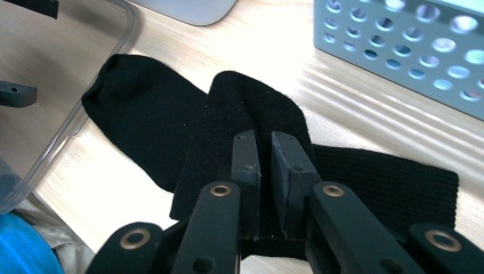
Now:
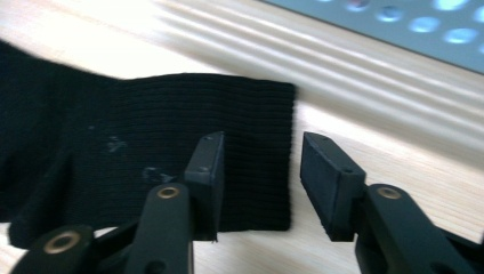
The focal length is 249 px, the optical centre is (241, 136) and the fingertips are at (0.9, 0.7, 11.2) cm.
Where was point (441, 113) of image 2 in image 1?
out of view
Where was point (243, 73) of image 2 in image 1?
[410, 156]
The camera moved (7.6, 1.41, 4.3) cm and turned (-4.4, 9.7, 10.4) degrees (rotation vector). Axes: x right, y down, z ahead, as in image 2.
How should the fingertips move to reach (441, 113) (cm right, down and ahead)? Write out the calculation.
Same point in image 1: out of view, so can't triangulate
Depth: about 12.3 cm
Right of the camera = (x - centre x) * depth / focal length = (441 - 241) * 12.3 / 249 = 9.9 cm
Down from the camera = (y - centre y) * depth / focal length = (113 - 136) * 12.3 / 249 = -1.1 cm
From the fingertips = (right, down, depth) - fingertips = (9.9, -1.1, 12.3) - (0.9, 0.7, 11.2) = (9.0, -1.8, 1.1) cm
Between the fingers? no
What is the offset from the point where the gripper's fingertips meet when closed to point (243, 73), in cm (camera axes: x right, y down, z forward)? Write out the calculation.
Same point in image 1: (410, 156)
Lens distortion: small
Without the rotation = (410, 156) rotated by (4.4, -9.7, -10.4) degrees = (354, 112)
Parallax in x = 354 - 243 = 111 px
Pixels from centre = 354 - 241 = 113 px
Depth = (focal length * move right - pixels from centre * move ahead) / parallax = (249 * 7.6 - 113 * 4.3) / 111 = (1892.4 - 485.9) / 111 = 1406.5 / 111 = 12.7 cm
Right of the camera = (x - centre x) * depth / focal length = (243 - 241) * 12.7 / 249 = 0.1 cm
Down from the camera = (y - centre y) * depth / focal length = (73 - 136) * 12.7 / 249 = -3.2 cm
From the fingertips = (right, down, depth) - fingertips = (0.1, -3.2, 12.7) - (0.9, 0.7, 11.2) = (-0.8, -3.9, 1.5) cm
Between the fingers? no
